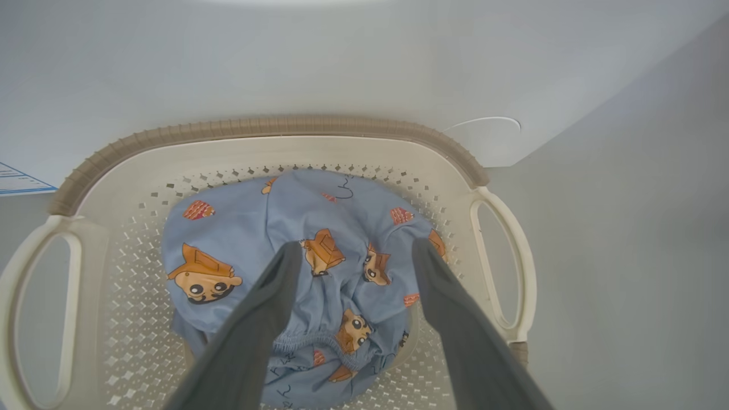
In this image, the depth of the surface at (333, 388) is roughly 21.6cm.
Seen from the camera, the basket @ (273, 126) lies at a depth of 20.1cm.
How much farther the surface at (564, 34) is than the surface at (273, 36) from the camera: 2.3cm.
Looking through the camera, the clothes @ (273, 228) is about 19.9cm away.
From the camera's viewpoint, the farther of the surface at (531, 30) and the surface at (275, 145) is the surface at (275, 145).
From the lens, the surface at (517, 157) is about 34.3cm away.
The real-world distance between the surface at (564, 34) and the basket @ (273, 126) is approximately 19.4cm.
